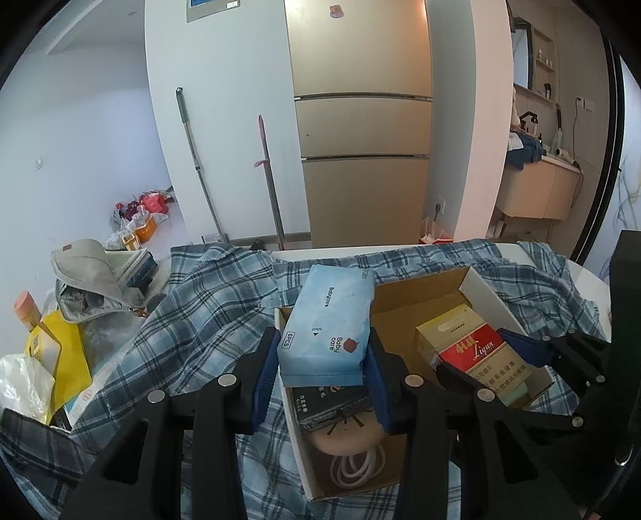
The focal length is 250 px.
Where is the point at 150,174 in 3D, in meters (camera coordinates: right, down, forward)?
(-2.194, -1.236, 2.440)

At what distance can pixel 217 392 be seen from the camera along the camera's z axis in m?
0.068

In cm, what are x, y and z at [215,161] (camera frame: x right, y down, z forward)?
(-64.7, -67.0, 132.2)

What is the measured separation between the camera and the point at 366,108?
2.434 feet

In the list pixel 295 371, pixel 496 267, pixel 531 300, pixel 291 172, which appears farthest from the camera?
pixel 291 172

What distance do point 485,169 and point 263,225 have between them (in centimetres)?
141.0

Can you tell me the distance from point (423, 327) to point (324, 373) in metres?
0.102

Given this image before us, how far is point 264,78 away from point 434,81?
0.967 metres

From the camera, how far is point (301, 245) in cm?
160.6

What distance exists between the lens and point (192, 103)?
3.471 ft

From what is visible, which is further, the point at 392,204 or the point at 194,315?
the point at 392,204

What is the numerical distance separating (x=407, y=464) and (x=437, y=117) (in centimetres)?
155.7

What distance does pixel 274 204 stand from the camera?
1.180 m

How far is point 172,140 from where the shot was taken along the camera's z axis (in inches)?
46.81

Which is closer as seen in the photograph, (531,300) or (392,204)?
(531,300)

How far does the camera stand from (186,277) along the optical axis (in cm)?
28.6

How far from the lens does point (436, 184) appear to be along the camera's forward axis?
1322 mm

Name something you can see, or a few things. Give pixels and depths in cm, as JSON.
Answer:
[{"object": "dark packet", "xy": [333, 402], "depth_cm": 15.3}]
